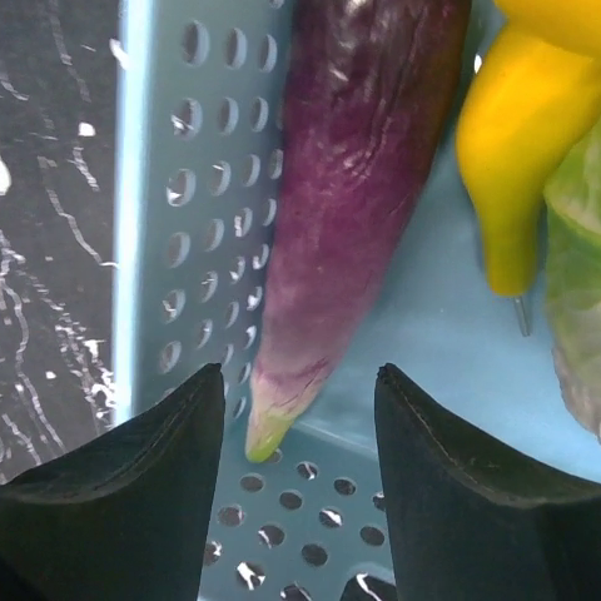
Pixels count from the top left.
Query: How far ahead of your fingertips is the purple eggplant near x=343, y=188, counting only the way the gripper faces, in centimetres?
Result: Roughly 2.9 centimetres
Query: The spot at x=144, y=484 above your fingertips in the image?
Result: No
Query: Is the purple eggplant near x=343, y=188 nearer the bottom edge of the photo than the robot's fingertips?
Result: No
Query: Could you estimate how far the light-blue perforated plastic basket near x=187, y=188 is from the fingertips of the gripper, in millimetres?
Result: Roughly 58 millimetres
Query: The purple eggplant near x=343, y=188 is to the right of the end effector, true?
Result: Yes
